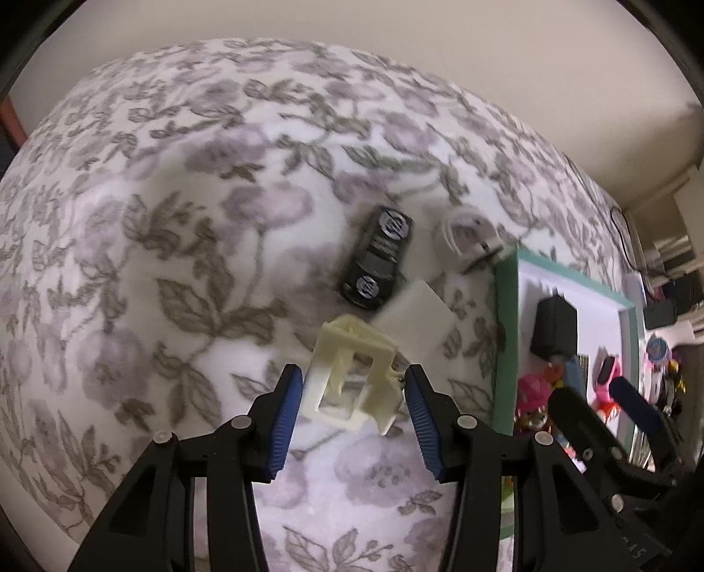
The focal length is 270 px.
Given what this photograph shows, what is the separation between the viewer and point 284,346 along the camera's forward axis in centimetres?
15.9

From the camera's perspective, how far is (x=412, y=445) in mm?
159

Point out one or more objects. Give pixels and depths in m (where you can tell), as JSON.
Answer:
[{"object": "white square block", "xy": [416, 317], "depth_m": 0.151}, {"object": "floral bedspread", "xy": [176, 220], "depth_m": 0.162}, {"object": "black toy car", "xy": [379, 260], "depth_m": 0.160}, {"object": "white ring", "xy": [462, 233]}]

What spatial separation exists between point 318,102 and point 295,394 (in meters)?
0.264

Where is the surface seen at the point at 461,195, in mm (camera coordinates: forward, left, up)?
(218, -101, 97)

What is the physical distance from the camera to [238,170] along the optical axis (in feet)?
0.596

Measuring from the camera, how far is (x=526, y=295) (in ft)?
0.670

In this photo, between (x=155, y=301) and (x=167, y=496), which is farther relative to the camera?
(x=155, y=301)

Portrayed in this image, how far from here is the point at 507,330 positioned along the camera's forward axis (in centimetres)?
17.3

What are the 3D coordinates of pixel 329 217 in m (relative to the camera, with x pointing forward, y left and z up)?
(0.186, 0.015, 0.061)

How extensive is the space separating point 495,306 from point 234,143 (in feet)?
0.839

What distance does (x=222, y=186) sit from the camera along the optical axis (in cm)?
17.6

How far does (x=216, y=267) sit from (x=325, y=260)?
74 millimetres

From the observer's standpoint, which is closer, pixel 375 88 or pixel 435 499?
pixel 435 499

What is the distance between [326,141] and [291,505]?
276 mm

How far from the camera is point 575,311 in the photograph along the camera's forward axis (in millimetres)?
184

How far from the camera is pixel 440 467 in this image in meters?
0.064

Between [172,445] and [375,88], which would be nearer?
[172,445]
